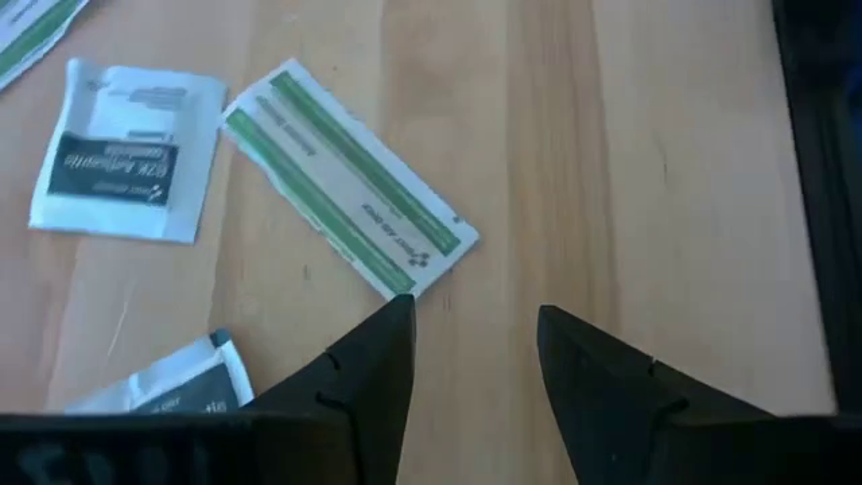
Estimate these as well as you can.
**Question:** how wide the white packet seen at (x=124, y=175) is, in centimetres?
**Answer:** 5.2 centimetres or so.

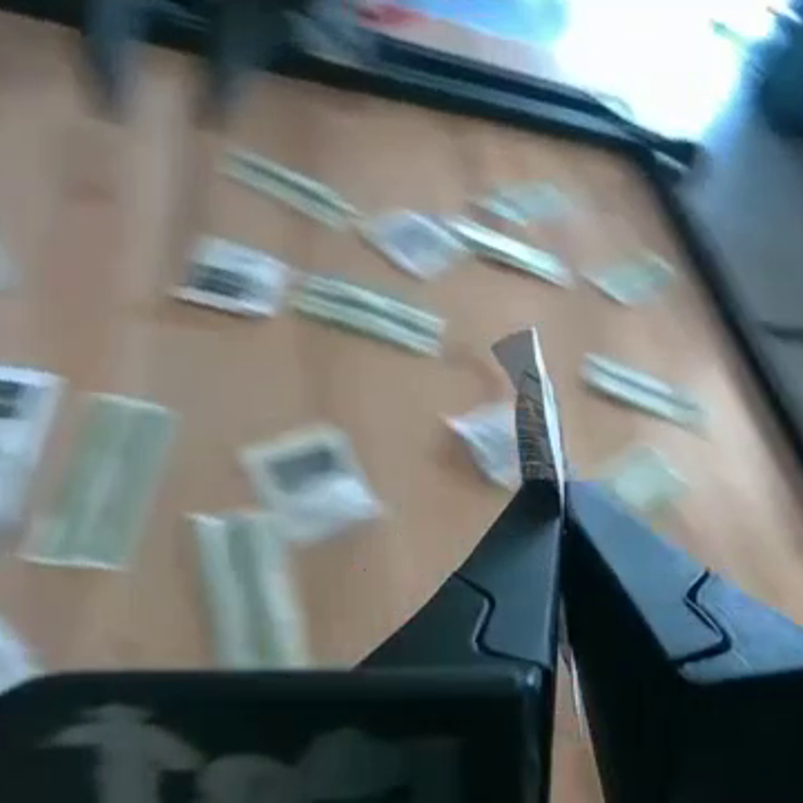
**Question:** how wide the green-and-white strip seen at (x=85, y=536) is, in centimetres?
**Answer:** 3.7 centimetres or so.

